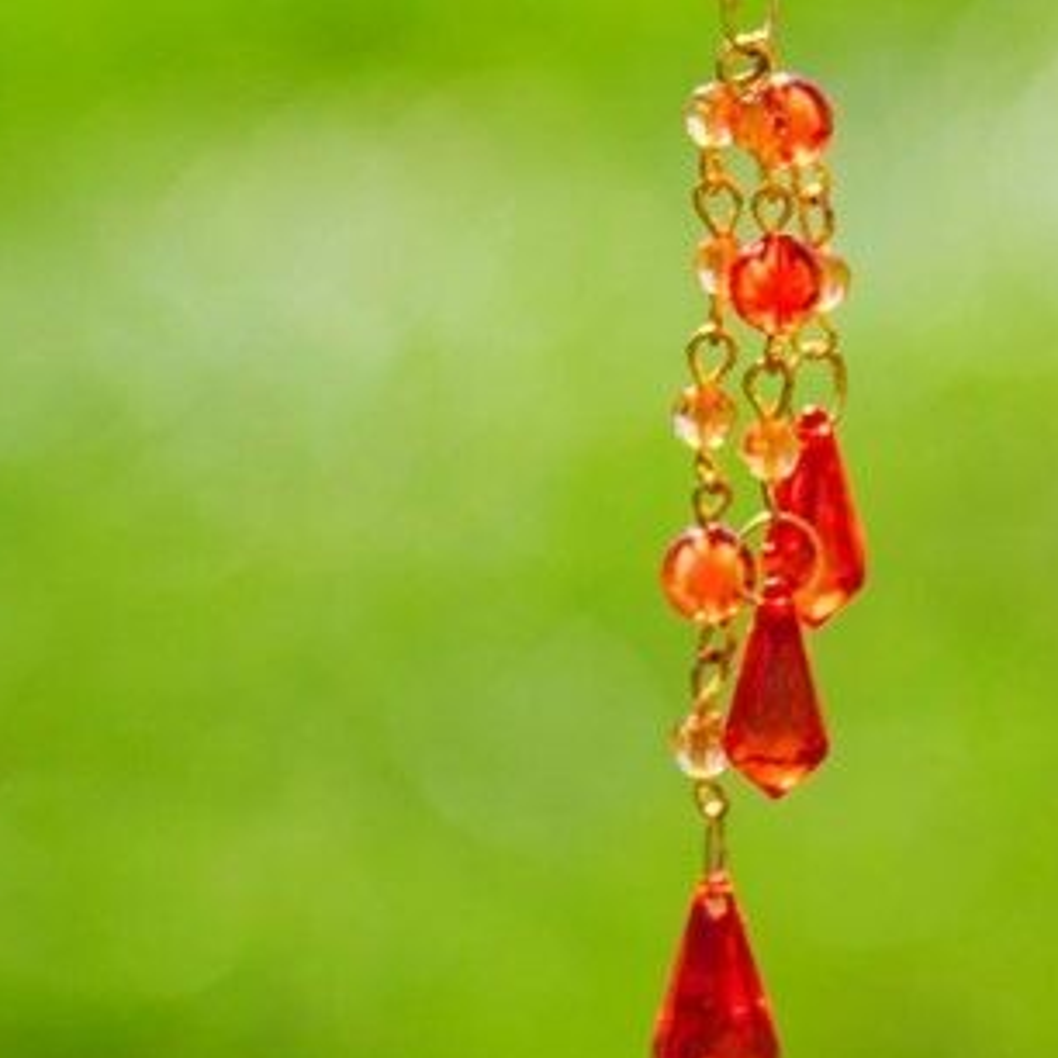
Give me the direct distance from the beaded tassel at (758, 551) to the surface at (603, 312).
=> Between the beaded tassel at (758, 551) and the surface at (603, 312), the distance is 0.170 m.
How far away does the red acrylic pendant at (717, 1021) sit from the point where this was shot?
=> The red acrylic pendant at (717, 1021) lies at roughly 0.665 m from the camera.
Estimate how far from the lens the surface at (603, 312) is.
=> The surface at (603, 312) sits 0.836 m from the camera.
